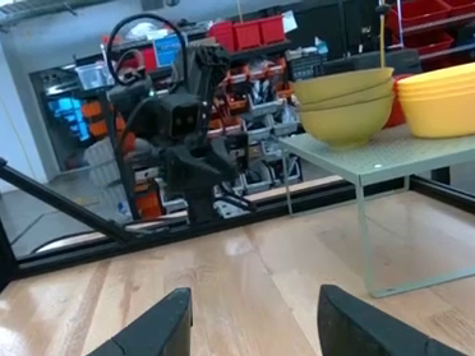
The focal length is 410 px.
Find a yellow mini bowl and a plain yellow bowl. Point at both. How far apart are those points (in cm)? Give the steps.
Yellow mini bowl: pixel (471, 72), depth ≈ 38.7 cm
Plain yellow bowl: pixel (344, 126), depth ≈ 47.9 cm
Gap across the image ≈ 9.7 cm
Depth gap = 47.9 - 38.7 = 9.2 cm
Distance = √(gap across the image² + depth gap²) = √(9.7² + 9.2²) = 13.4 cm
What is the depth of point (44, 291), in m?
0.649
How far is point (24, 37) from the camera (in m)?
4.626
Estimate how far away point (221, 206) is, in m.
0.766
